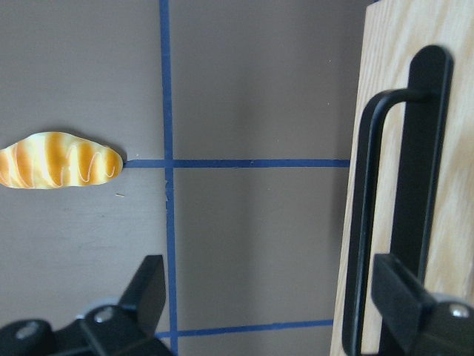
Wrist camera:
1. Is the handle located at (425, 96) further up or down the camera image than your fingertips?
up
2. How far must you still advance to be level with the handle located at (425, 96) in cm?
6.2
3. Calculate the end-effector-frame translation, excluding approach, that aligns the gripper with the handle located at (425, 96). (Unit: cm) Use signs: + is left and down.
(-9.4, -7.5)
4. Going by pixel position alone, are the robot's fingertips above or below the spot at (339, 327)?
above
